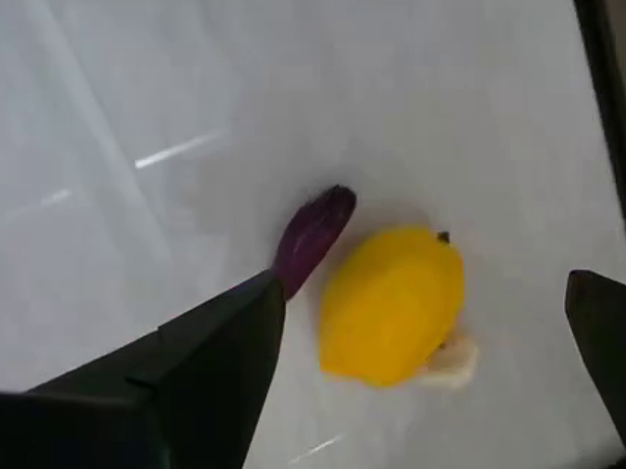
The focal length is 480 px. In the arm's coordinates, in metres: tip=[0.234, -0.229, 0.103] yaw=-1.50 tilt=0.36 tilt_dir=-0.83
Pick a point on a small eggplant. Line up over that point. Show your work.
Small eggplant: at (320, 219)
Where the gripper would land: (351, 240)
Gap right in the image: about -0.012 m
Gap up in the image: about 0.009 m
Image right, in the arm's axes = (cos(yaw), sin(yaw)) = (cos(-1.50), sin(-1.50)) = (0.071, -0.997)
Image up, in the arm's axes = (-sin(yaw), cos(yaw)) = (0.997, 0.071)
Move = gap right * image right + gap up * image up = -0.012 * (0.071, -0.997) + 0.009 * (0.997, 0.071) = (0.008, 0.013) m
Target = tip + move = (0.234, -0.229) + (0.008, 0.013) = (0.242, -0.216) m
Length of the move = sqrt(0.008^2 + 0.013^2) = 0.015 m
Already lined up (within 0.02 m)? 0.015 < 0.02, so yes
